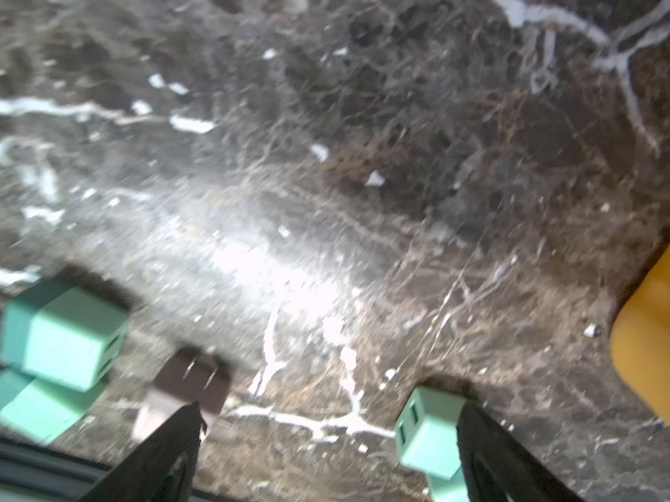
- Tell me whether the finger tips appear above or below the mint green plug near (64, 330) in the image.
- Below
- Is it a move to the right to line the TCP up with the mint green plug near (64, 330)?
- No
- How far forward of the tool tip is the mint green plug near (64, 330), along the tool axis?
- Approx. 4.3cm
